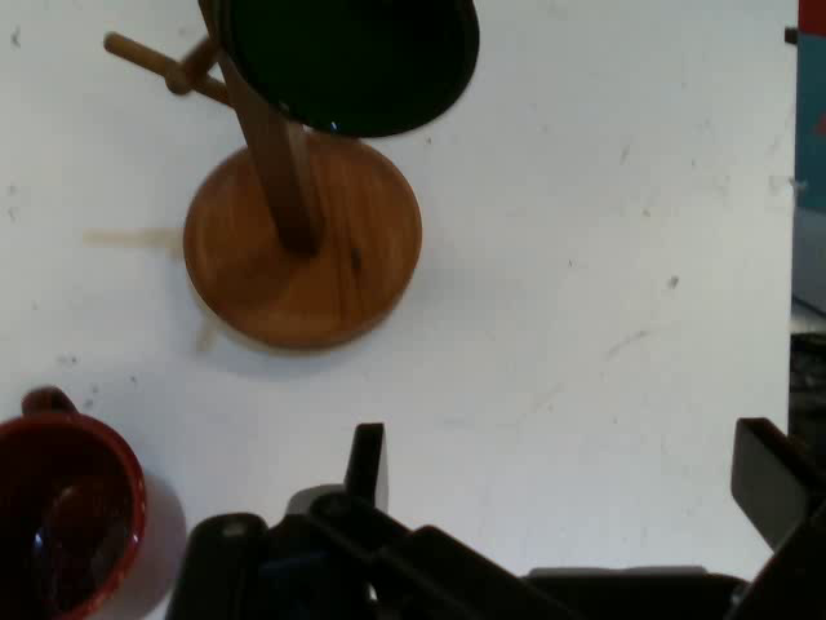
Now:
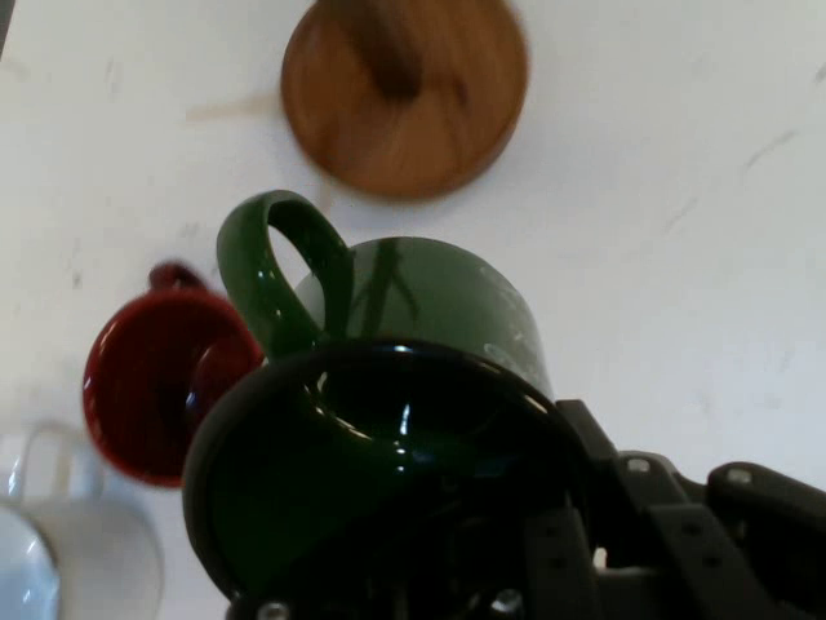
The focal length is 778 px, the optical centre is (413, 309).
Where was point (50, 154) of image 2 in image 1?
out of view
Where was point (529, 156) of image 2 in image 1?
[414, 323]
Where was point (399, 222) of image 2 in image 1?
[284, 369]
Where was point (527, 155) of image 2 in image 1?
[412, 322]
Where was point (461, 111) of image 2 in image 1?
[356, 274]
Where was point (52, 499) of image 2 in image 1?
out of view
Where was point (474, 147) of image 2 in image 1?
[364, 308]
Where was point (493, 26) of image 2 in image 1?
[392, 206]
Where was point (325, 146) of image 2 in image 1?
[221, 289]
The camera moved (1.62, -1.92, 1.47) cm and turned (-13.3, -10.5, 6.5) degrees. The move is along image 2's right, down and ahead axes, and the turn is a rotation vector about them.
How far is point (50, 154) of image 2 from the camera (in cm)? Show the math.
Same point in image 1: out of view, so can't triangulate
Depth ≈ 53.1 cm
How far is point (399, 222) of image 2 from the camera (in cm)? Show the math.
Same point in image 1: (284, 369)
Lens distortion: small
Corrected for the turn = (284, 369) rotated by (13.3, 10.5, -6.5) degrees = (425, 194)
Shift in y = 194 - 222 = -28 px
Pixels from centre = 194 - 309 = -115 px
Depth = (focal length × move down - pixels from centre × move ahead) / shift = (778 × (-1.92) - (-115) × 1.47) / (-28) = (-1493.76 - (-169.05)) / (-28) = -1324.71 / (-28) = 47.3 cm
